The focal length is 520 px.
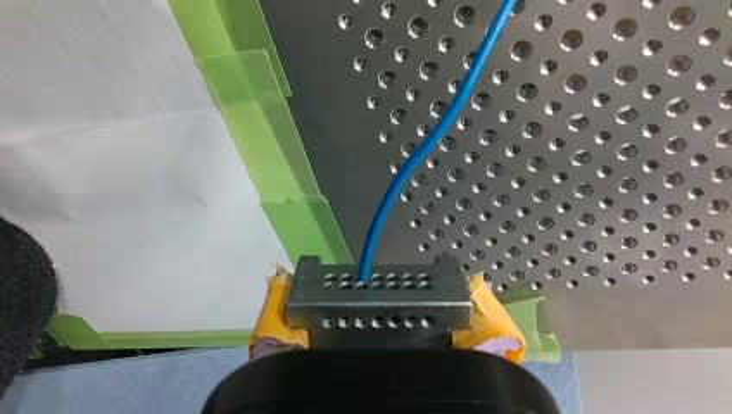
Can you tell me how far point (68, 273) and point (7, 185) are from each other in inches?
3.47

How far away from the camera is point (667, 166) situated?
0.812ft

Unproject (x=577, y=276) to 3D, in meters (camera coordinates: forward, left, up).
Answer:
(0.308, -0.123, -0.033)

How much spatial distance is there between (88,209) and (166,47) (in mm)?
163

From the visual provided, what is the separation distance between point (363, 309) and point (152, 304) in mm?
364

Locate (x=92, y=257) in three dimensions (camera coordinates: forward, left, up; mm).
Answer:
(405, 214, -28)

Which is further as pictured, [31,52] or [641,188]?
[31,52]

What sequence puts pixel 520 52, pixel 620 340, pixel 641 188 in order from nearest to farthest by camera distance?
pixel 520 52
pixel 641 188
pixel 620 340

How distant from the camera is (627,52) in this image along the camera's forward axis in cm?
21.6

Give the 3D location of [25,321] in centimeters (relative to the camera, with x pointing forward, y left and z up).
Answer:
(41.1, 27.1, -7.9)

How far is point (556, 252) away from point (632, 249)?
3.9 cm

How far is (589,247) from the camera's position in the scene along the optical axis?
0.293m

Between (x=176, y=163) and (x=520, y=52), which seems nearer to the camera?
(x=520, y=52)

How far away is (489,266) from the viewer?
31.6 centimetres

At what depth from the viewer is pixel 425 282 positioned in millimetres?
121

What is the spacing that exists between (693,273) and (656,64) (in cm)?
13.4

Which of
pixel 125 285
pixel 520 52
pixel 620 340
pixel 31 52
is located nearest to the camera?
pixel 520 52

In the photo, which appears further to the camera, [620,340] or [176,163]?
[620,340]

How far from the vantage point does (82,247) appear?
1.310 ft

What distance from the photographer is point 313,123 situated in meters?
0.270

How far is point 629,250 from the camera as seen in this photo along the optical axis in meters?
0.287

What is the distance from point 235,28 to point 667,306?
0.935 ft

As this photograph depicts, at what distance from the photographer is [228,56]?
0.832 ft
